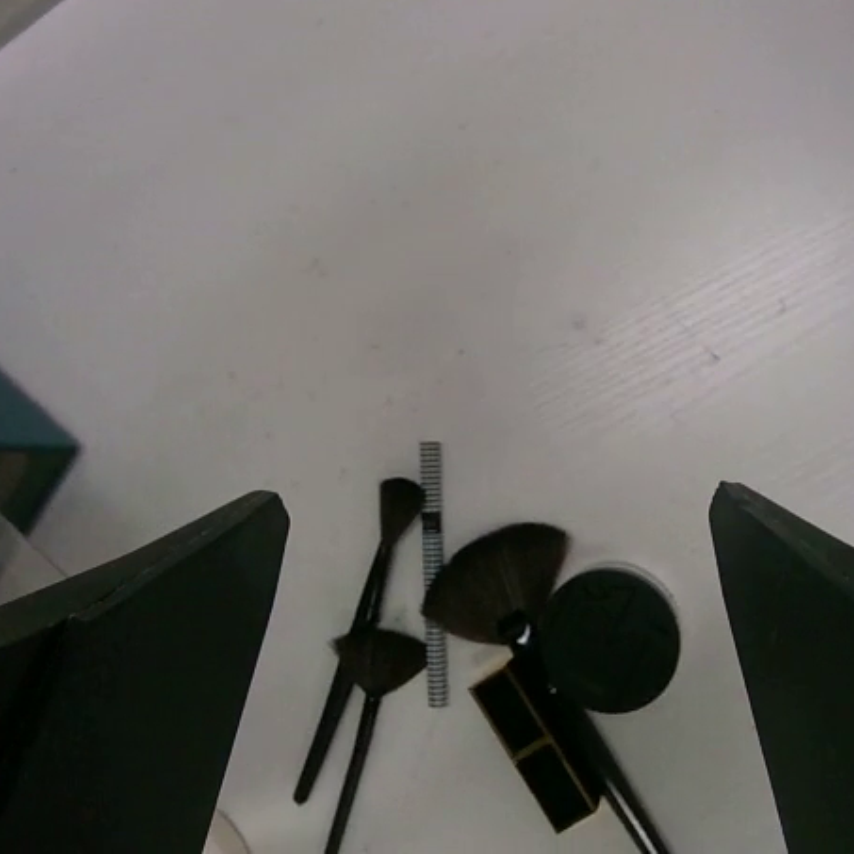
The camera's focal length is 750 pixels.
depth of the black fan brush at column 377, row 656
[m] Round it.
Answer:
0.37m
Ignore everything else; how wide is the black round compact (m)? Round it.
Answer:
0.06m
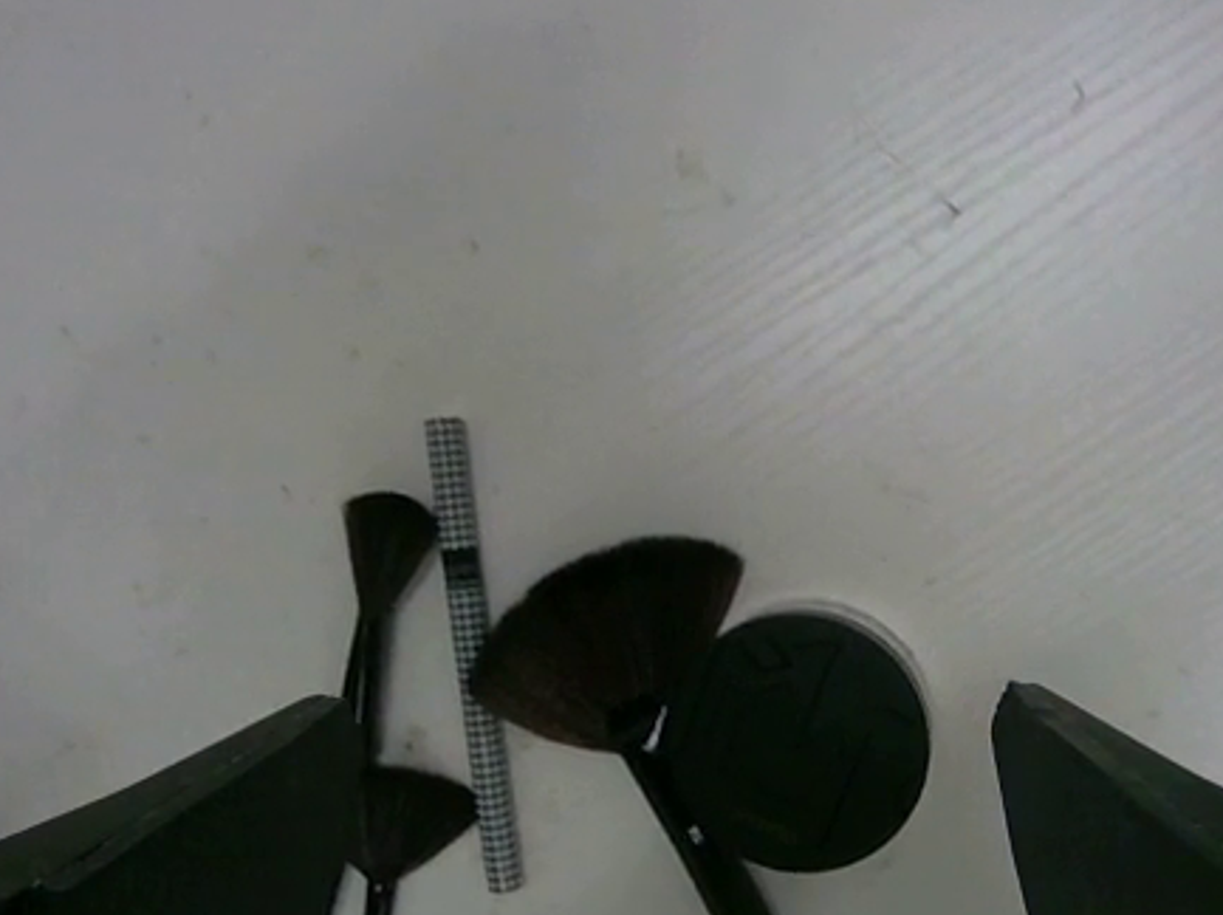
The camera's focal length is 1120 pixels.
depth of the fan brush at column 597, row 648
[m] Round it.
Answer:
0.29m
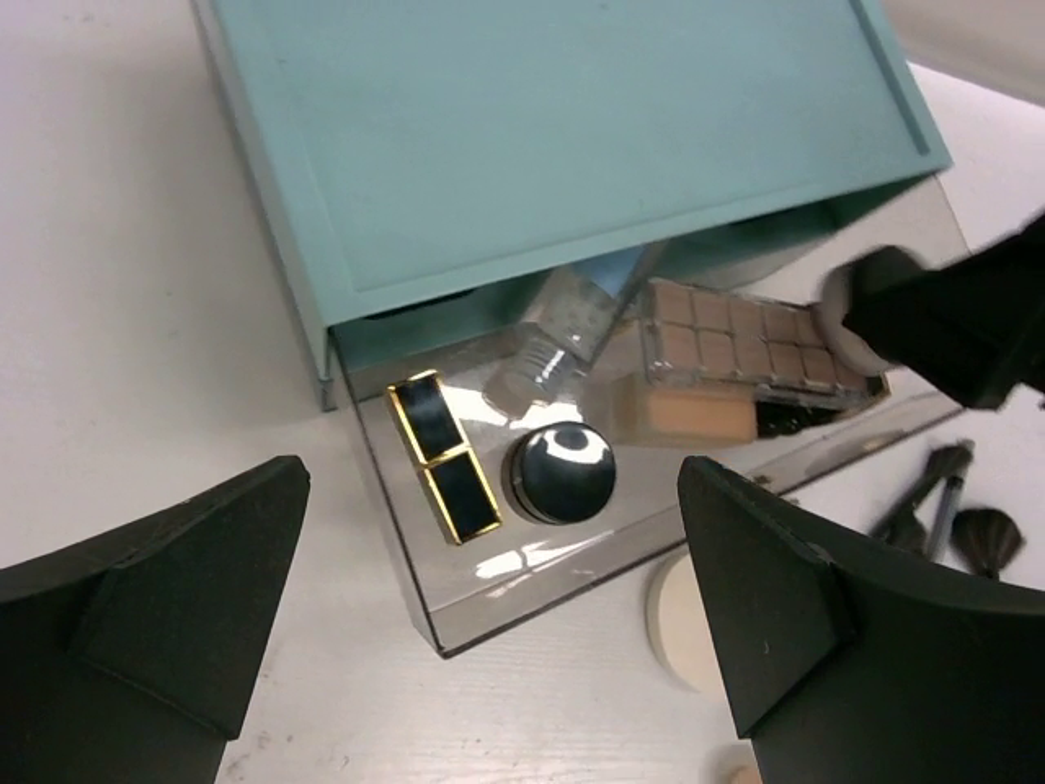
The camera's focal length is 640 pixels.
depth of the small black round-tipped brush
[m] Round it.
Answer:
0.48m
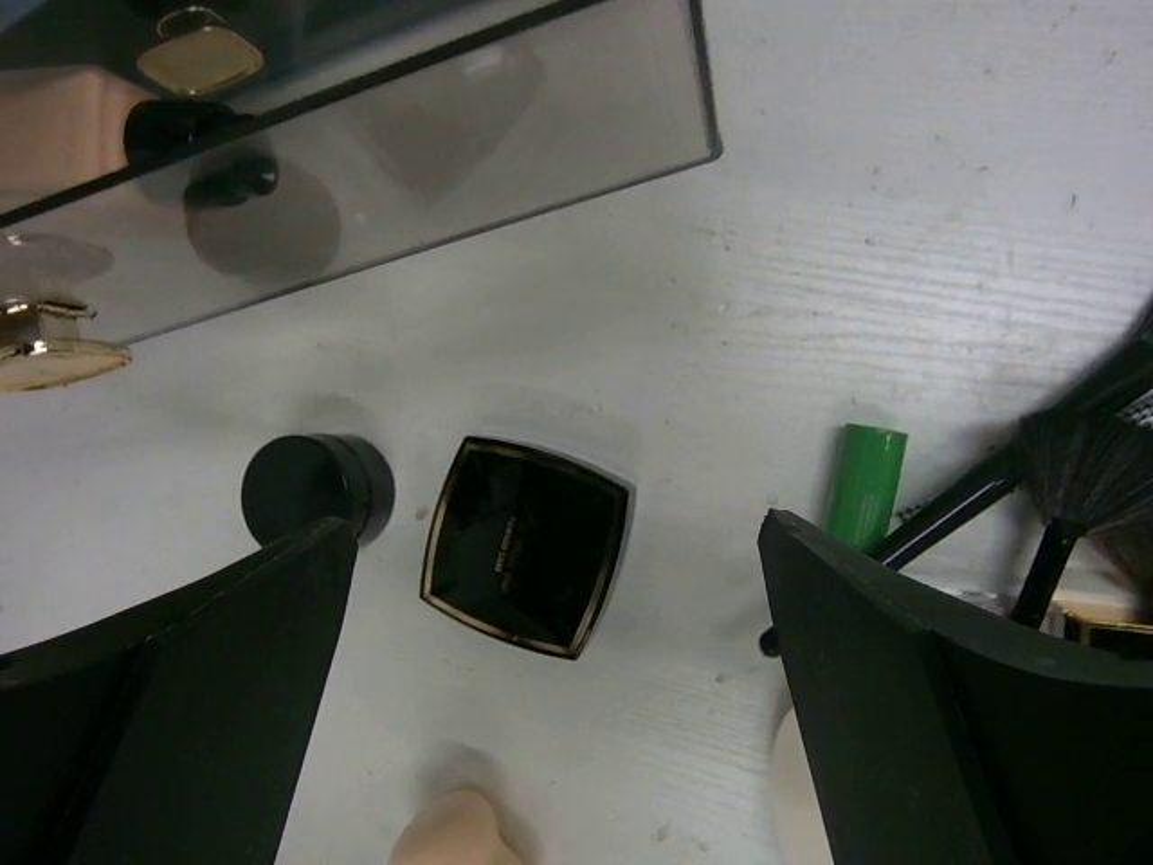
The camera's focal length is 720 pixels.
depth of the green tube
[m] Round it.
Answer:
0.22m
